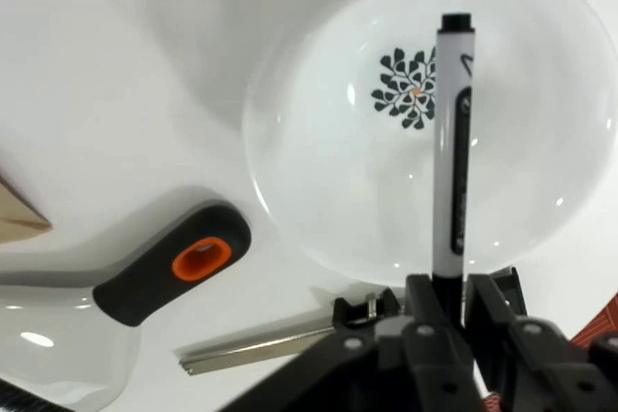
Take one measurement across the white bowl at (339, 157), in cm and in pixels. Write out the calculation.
Actual size: about 14.3 cm
Edge pixels: (244, 142), (614, 142)
Apparent size = 614 - 244 = 370 px
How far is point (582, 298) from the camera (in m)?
0.355
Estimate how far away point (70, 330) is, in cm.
32.6
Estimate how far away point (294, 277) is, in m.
0.336
